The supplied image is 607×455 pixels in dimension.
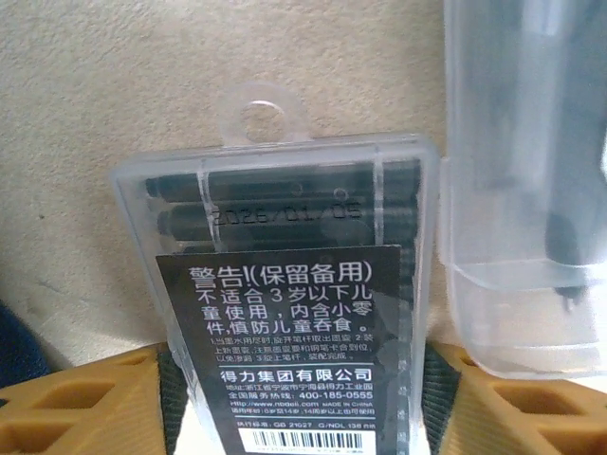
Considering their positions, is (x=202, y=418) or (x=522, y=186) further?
(x=202, y=418)

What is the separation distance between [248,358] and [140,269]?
3.0 centimetres

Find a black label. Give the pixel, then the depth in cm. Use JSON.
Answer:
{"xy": [287, 347], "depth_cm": 7.5}

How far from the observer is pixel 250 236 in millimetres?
64

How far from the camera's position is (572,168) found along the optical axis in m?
0.06

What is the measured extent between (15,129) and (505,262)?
94mm

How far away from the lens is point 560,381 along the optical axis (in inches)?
2.75

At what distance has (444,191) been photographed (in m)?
0.07

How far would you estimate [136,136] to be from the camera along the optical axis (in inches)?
2.56

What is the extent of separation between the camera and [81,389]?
0.235 feet

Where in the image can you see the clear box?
(285,190)

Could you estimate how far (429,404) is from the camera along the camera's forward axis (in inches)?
3.38

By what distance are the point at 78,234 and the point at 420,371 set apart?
78 millimetres

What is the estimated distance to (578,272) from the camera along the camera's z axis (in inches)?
2.75

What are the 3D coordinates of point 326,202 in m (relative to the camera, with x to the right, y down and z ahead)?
(0.004, -0.004, 0.061)

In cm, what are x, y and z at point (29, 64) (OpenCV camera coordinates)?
(-4.5, -2.7, 6.0)

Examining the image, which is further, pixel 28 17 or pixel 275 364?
pixel 275 364

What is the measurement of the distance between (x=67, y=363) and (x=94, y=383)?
0.112ft
